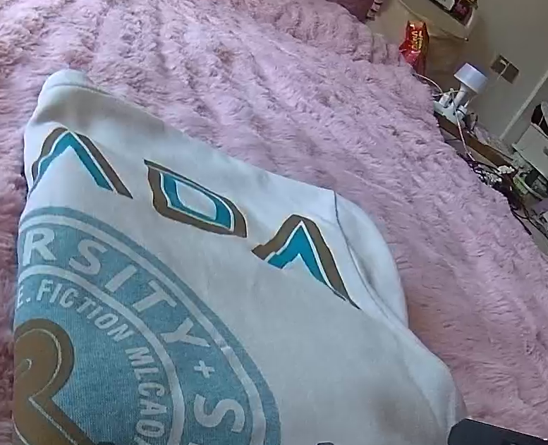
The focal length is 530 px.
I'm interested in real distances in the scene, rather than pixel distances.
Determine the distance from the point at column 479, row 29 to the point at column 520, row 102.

51.8cm.

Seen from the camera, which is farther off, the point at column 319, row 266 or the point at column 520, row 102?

The point at column 520, row 102.

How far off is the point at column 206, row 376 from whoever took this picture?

20.0cm.

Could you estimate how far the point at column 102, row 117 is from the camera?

36.5cm.

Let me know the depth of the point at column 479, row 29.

241.9cm.

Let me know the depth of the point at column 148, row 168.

32.8cm.

